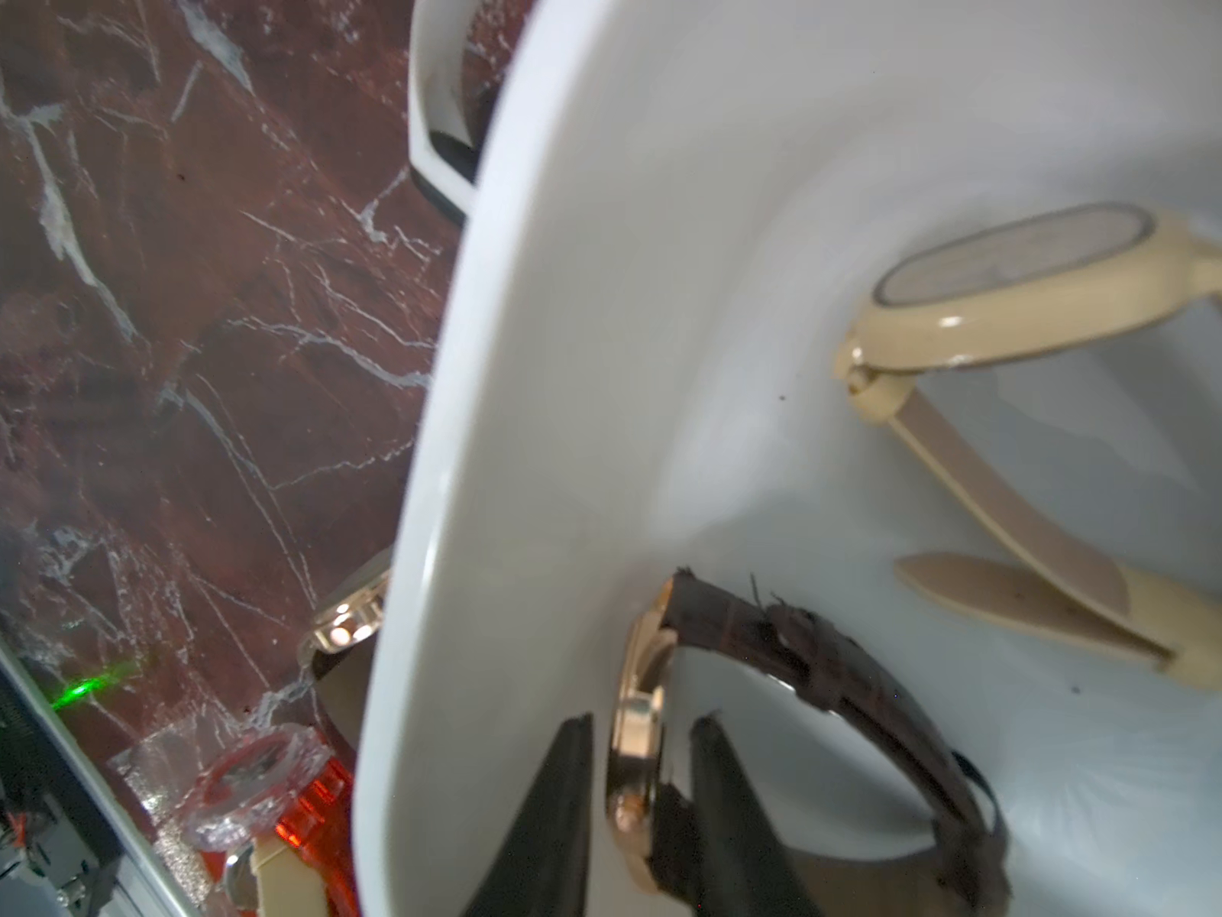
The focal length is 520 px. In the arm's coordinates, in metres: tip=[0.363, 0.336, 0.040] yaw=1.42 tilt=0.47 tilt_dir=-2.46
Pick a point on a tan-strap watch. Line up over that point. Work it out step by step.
Tan-strap watch: at (1054, 281)
Where the gripper would land: (639, 744)
Offset right in the image: about 0.051 m
Offset up in the image: about 0.072 m
Image right, in the arm's axes = (cos(yaw), sin(yaw)) = (cos(1.42), sin(1.42)) = (0.150, 0.989)
Image up, in the arm's axes = (-sin(yaw), cos(yaw)) = (-0.989, 0.150)
Move = offset right * image right + offset up * image up = 0.051 * (0.150, 0.989) + 0.072 * (-0.989, 0.150) = (-0.064, 0.061) m
New position = tip + move = (0.363, 0.336) + (-0.064, 0.061) = (0.299, 0.397) m
Length of the move = sqrt((-0.064)^2 + 0.061^2) = 0.088 m
Lined up before the move (within 0.02 m)? 0.088 >= 0.02, so no
